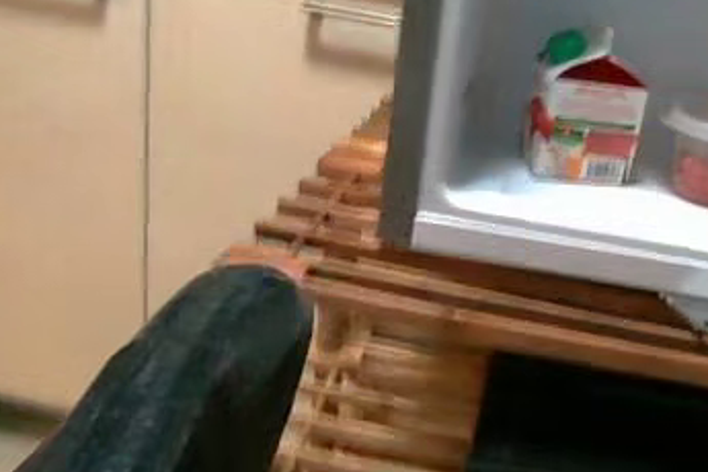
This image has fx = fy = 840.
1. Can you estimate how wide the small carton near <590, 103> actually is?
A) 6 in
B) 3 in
B)
